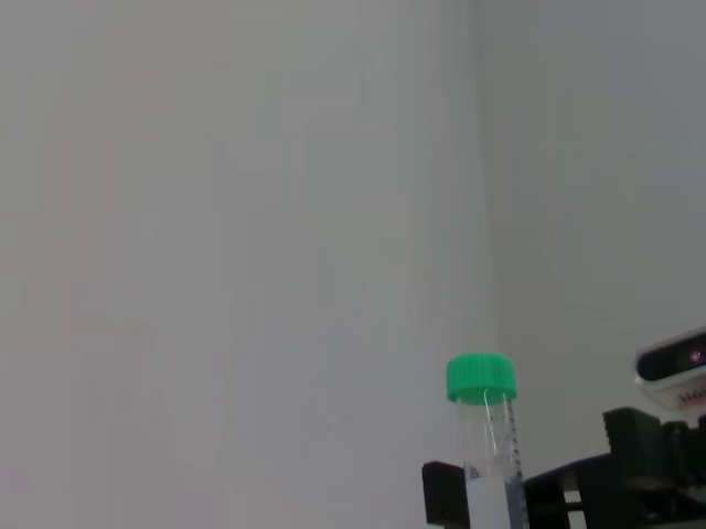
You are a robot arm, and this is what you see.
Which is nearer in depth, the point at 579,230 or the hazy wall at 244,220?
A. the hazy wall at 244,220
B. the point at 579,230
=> A
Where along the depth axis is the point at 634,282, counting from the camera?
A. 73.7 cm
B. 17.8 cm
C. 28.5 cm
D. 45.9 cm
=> A
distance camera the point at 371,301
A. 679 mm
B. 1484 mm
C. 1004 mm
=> A
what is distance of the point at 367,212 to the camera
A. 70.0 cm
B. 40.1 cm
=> A
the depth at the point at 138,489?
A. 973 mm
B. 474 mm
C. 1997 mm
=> B
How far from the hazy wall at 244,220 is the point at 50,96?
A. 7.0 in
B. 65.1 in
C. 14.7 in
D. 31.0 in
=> A
